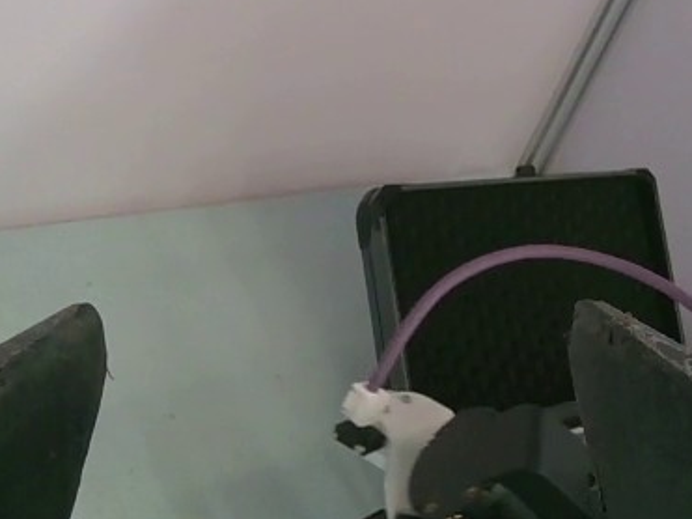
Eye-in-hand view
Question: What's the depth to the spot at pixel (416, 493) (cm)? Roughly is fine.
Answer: Around 35 cm.

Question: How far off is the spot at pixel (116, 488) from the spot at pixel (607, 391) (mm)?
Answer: Around 535 mm.

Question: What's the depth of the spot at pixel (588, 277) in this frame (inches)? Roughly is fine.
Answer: Around 30 in.

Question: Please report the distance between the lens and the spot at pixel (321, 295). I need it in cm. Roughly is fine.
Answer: Around 81 cm.

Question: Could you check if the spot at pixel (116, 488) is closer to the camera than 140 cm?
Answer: Yep.

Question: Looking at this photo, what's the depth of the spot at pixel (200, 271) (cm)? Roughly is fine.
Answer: Around 79 cm.

